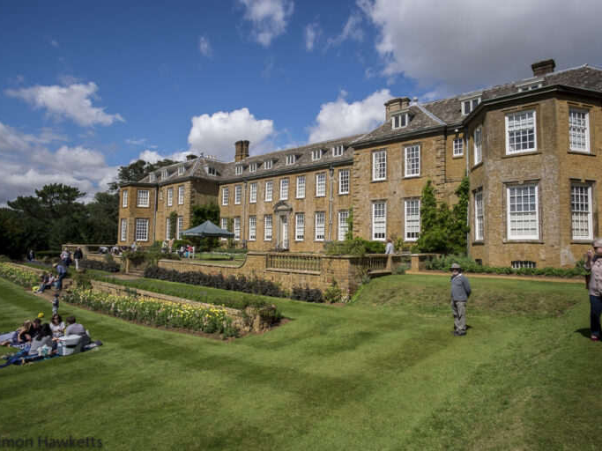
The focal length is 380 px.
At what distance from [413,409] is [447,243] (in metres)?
16.8

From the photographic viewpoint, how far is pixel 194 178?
135ft

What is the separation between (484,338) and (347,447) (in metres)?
5.36

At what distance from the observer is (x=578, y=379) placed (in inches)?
208

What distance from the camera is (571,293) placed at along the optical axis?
412 inches

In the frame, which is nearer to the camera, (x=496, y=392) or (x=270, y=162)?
(x=496, y=392)

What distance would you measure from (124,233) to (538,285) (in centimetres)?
4478

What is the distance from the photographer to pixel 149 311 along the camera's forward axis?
485 inches

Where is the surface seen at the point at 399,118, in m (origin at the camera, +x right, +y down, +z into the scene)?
(6.62, -7.17, 25.00)

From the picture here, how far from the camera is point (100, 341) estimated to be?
9.89 m

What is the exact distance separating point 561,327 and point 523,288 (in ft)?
11.0

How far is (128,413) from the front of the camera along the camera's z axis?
572cm

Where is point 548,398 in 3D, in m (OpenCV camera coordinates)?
(3.31, 2.31, 4.92)

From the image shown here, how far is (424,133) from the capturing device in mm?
22969

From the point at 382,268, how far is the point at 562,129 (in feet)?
33.1

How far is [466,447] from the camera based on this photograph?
4323 mm

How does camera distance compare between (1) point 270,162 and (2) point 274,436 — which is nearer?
(2) point 274,436

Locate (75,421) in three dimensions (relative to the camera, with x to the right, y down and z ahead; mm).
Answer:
(-3252, 2830, 5542)

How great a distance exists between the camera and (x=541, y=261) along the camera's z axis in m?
16.0

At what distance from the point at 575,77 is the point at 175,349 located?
22.6 metres

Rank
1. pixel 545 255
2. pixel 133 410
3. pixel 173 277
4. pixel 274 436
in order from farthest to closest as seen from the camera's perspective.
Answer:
pixel 173 277, pixel 545 255, pixel 133 410, pixel 274 436

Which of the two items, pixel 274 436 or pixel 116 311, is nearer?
pixel 274 436

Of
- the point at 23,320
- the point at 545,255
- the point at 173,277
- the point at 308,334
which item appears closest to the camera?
the point at 308,334
